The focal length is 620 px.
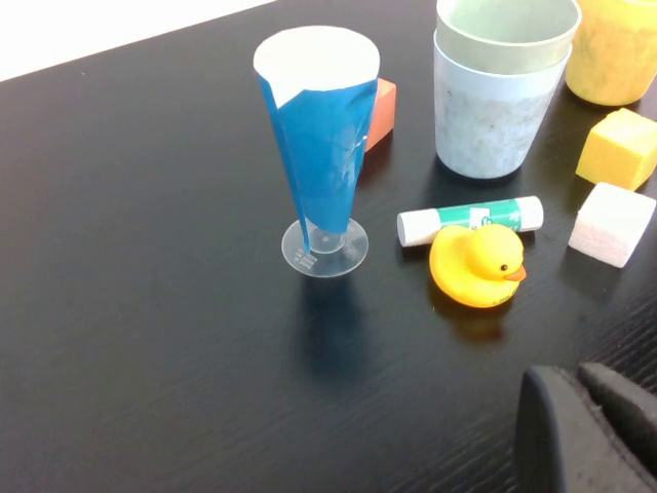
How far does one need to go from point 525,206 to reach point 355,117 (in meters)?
0.139

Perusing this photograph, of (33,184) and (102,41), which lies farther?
(102,41)

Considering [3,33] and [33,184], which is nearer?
[33,184]

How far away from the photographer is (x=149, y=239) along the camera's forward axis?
38.9 cm

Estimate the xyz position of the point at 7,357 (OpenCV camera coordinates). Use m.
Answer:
(-0.168, 0.054, 0.328)

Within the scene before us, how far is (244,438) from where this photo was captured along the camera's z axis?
11.56 inches

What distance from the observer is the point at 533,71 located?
349mm

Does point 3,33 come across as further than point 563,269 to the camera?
Yes

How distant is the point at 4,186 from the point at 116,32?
0.660ft

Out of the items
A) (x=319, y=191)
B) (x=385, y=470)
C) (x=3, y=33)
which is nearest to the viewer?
(x=385, y=470)

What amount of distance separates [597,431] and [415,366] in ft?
0.771

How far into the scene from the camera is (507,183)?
423 millimetres

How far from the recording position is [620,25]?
0.423 metres

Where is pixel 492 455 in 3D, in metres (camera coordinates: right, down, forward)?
(0.073, 0.091, 0.286)

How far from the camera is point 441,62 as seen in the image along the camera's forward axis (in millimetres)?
371

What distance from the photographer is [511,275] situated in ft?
1.076

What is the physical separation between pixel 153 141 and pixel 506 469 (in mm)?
331

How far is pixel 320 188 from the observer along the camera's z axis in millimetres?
322

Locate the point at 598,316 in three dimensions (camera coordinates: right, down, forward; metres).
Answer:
(0.145, 0.034, 0.341)

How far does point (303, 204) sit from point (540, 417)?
0.256 meters

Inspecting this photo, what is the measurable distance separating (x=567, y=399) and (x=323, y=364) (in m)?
0.230

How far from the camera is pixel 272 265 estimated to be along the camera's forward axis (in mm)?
372

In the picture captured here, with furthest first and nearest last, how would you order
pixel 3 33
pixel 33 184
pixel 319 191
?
pixel 3 33, pixel 33 184, pixel 319 191
